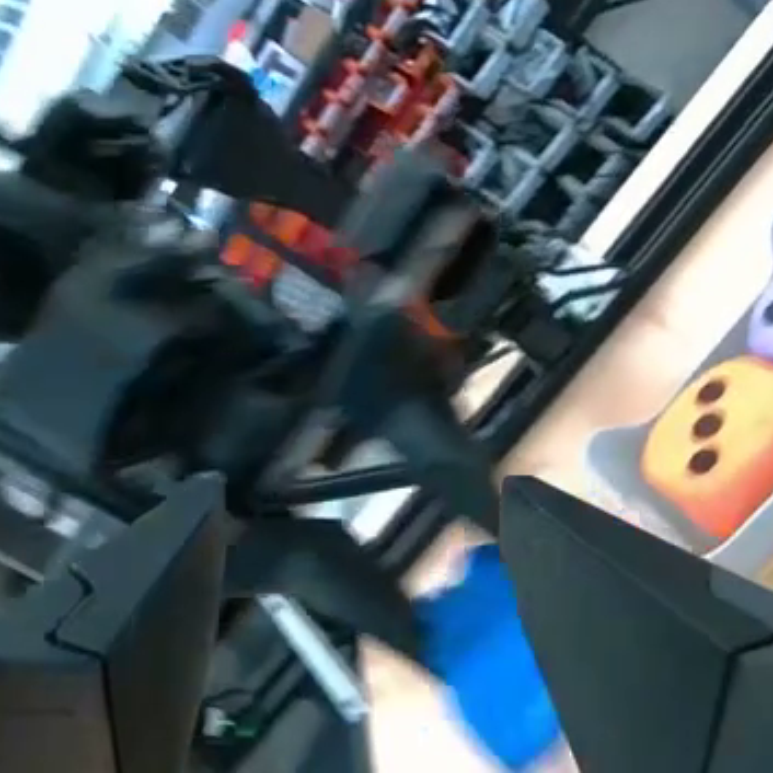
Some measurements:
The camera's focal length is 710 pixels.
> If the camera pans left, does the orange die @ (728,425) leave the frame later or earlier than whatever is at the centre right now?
earlier
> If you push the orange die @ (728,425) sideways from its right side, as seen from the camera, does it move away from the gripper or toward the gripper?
toward the gripper
